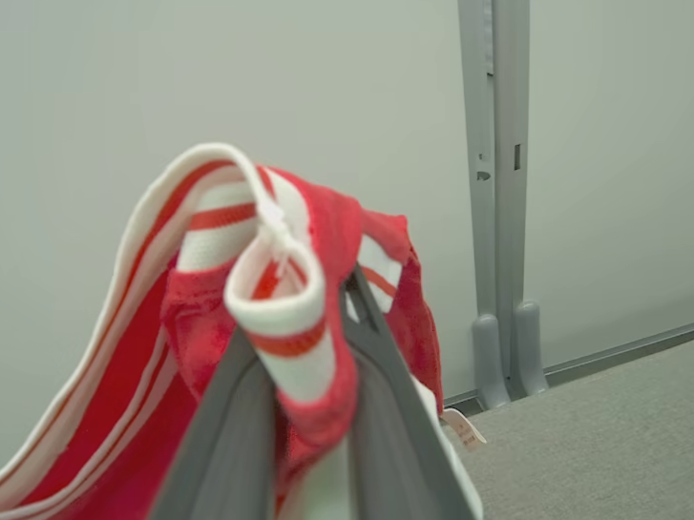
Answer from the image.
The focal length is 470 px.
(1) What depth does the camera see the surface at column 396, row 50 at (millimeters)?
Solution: Approximately 498 mm.
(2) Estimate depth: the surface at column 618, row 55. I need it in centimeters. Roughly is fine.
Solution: Approximately 56 cm.
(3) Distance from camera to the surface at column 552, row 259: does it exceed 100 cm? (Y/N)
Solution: N.
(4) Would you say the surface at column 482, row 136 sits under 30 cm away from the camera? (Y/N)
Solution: N.
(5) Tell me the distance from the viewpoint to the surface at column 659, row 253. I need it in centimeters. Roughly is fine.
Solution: Approximately 73 cm.
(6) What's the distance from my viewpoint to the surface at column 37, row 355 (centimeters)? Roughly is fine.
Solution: Approximately 58 cm.
